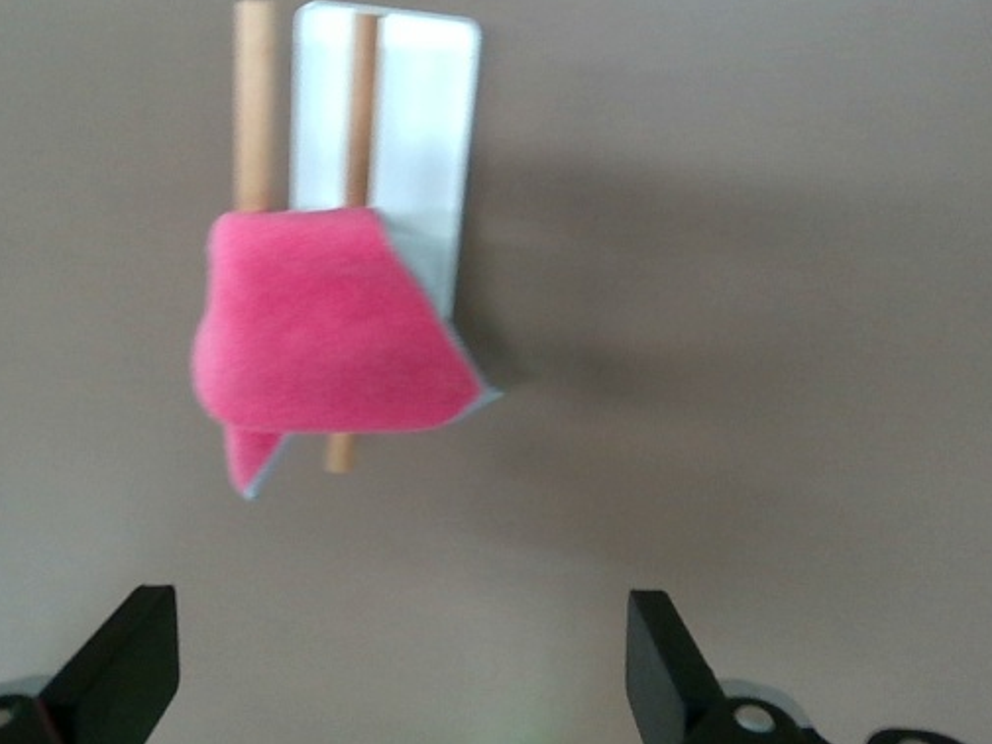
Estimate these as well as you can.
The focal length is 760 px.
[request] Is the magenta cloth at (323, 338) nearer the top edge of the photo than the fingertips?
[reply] yes
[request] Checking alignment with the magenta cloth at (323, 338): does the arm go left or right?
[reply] left
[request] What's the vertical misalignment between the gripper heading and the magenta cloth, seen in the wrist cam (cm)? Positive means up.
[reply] +3.3
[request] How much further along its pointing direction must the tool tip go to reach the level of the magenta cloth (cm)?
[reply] 21.5
